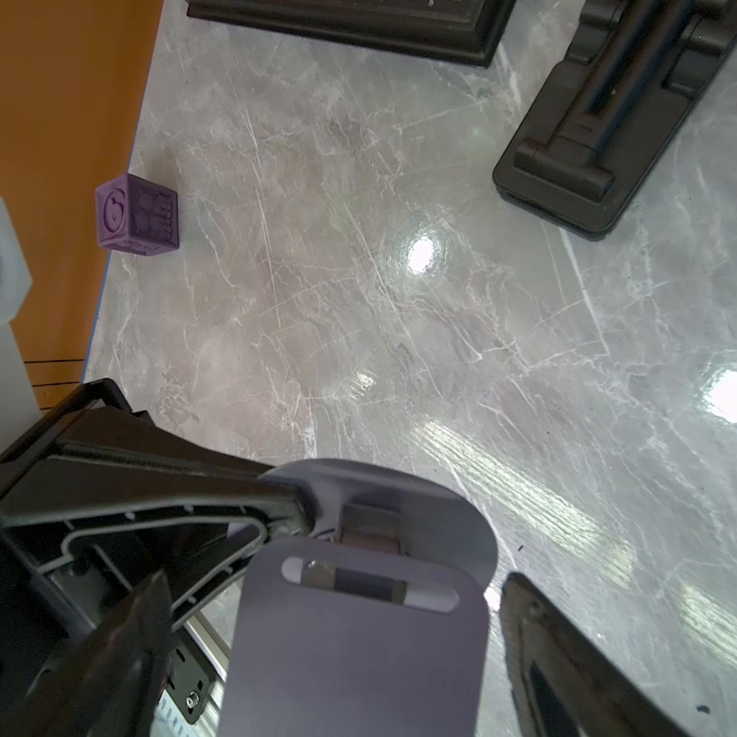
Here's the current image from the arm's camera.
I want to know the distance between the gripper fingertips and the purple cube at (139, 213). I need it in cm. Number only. 39.0
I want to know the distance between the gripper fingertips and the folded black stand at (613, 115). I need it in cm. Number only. 23.7
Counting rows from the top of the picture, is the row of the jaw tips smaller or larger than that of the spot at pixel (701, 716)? smaller
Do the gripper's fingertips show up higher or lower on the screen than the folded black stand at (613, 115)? lower
